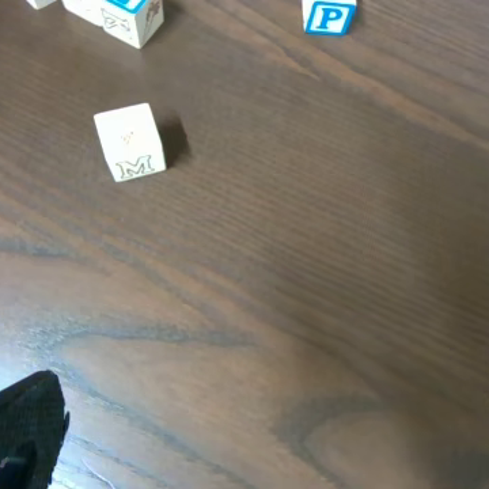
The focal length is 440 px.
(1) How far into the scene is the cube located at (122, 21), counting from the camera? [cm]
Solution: about 27.0 cm
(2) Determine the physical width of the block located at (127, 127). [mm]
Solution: about 30 mm
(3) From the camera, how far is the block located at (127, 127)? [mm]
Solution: about 239 mm
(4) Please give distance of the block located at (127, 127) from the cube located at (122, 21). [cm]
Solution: about 8.1 cm
